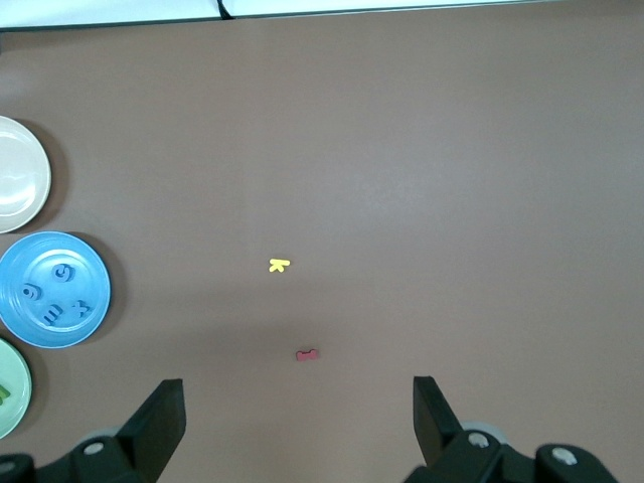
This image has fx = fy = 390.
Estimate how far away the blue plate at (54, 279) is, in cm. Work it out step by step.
Real size ≈ 19.6 cm
Edge pixels: (55, 231), (55, 347)
Size in pixels = 347 − 231 = 116 px
Depth = focal length × real size / size in pixels = 390 × 19.6 / 116 = 65.9 cm
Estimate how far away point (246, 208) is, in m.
0.662
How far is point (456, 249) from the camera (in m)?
0.659
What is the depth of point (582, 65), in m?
0.642
